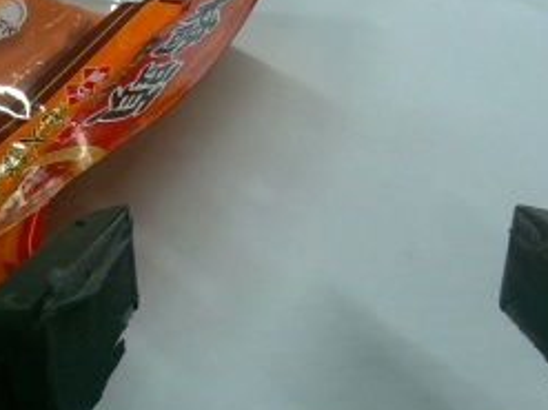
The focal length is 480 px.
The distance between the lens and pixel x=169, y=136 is 19.0 cm.
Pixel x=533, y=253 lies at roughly 8.5 cm from the camera.
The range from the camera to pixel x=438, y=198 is 17.0 cm.
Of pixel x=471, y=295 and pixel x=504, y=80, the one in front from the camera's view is pixel x=471, y=295.
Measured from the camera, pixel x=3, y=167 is 15.7 cm away.
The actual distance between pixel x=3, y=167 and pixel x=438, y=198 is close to 14.7 cm.
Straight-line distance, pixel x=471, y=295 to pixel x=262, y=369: 6.9 cm.
